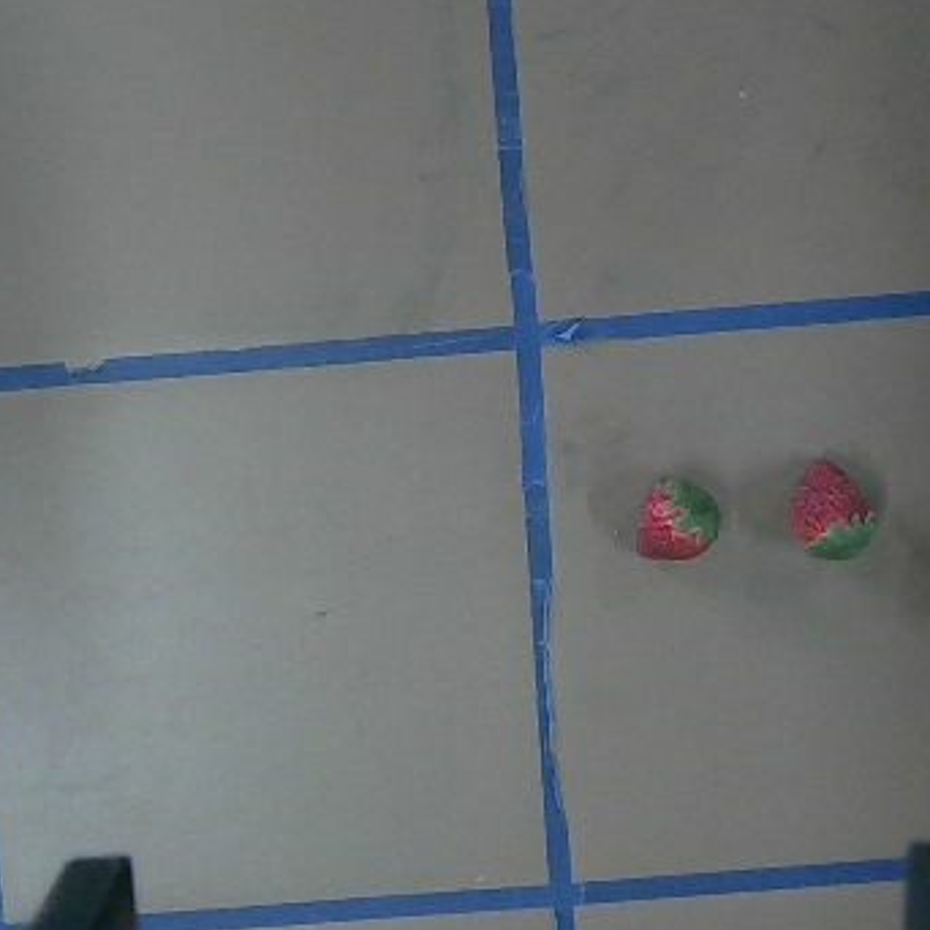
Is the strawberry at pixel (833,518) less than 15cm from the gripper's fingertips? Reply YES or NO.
NO
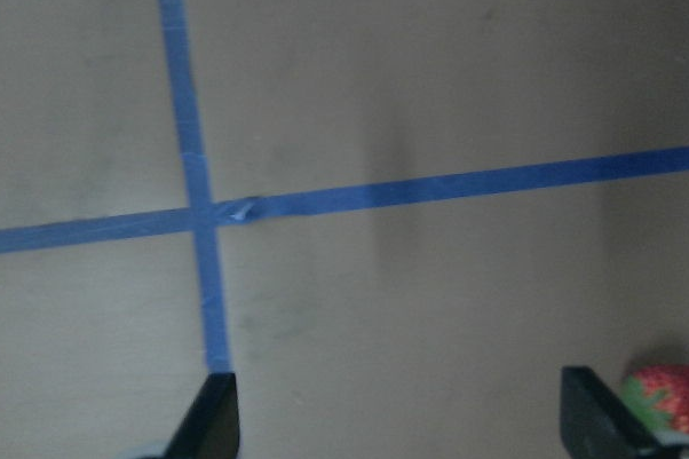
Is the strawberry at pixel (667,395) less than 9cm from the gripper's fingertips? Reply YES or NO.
NO
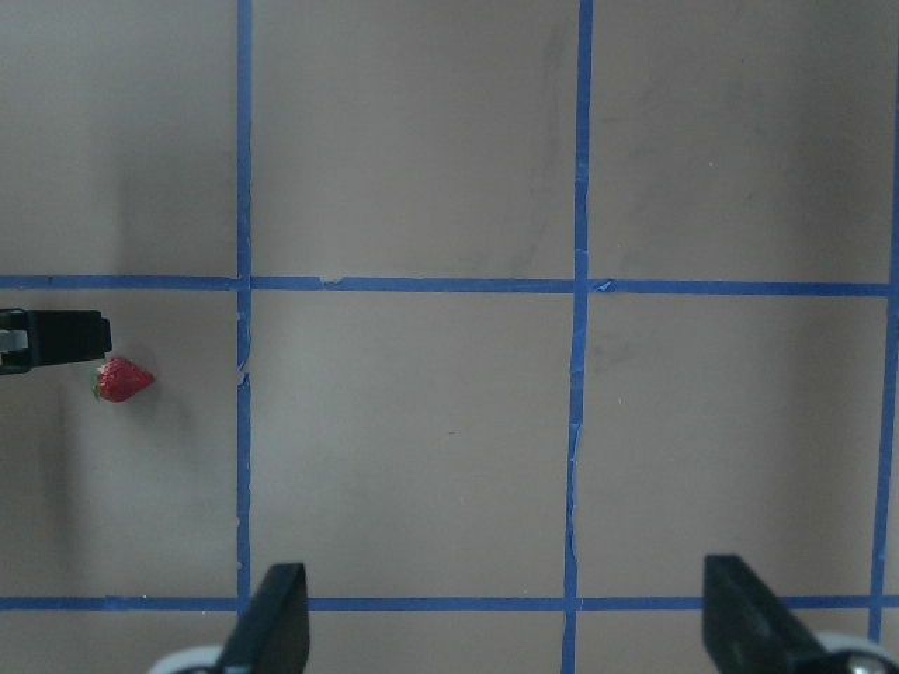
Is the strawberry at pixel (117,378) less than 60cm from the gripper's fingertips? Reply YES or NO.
YES
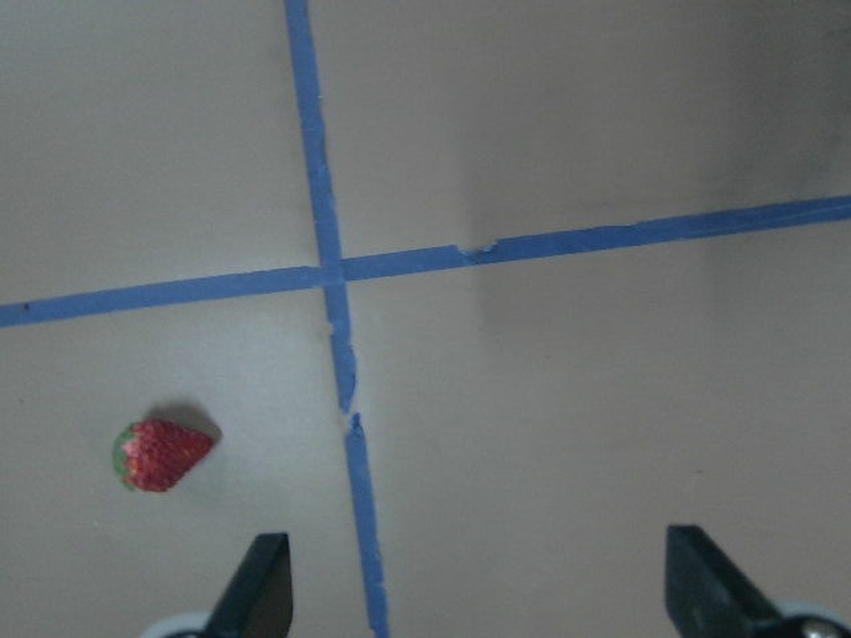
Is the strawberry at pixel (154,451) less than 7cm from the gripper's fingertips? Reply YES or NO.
NO
